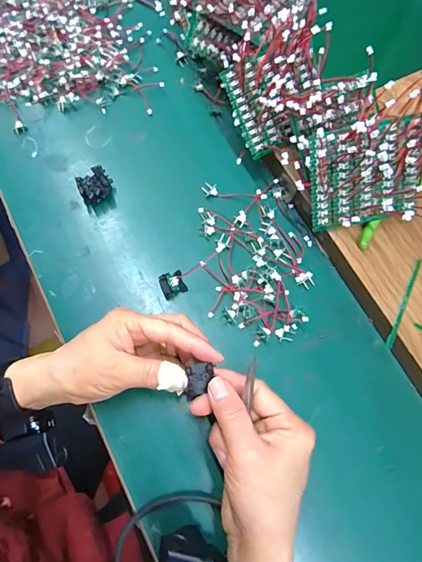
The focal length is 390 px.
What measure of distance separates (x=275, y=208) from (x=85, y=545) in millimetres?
396

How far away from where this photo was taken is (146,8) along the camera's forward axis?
0.474 m

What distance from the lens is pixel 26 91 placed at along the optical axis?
424 mm

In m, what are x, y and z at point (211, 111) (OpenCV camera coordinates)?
(-0.001, -0.185, 0.432)

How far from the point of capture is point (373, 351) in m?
0.362

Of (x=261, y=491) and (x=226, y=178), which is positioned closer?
(x=261, y=491)

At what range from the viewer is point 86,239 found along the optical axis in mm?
381

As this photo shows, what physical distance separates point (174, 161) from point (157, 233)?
8.1cm

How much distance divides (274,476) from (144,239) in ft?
0.776

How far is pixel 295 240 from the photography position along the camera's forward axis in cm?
38.7

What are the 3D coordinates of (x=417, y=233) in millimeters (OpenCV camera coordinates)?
(181, -43, 370)

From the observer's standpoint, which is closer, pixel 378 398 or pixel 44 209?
pixel 378 398

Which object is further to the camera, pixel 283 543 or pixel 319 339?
pixel 319 339

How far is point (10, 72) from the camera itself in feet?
1.416

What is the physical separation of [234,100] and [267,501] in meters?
0.322

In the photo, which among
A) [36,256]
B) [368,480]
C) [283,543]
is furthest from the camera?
[36,256]

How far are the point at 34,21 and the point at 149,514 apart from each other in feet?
1.767

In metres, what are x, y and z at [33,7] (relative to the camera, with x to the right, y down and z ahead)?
(-0.214, -0.329, 0.456)

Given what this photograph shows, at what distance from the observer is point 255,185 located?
40.6 centimetres

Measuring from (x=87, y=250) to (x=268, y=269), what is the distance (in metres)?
0.176

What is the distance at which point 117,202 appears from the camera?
39.7 centimetres

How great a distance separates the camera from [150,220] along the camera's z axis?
1.280ft

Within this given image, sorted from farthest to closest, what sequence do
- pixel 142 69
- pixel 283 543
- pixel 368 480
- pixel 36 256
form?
pixel 142 69
pixel 36 256
pixel 368 480
pixel 283 543
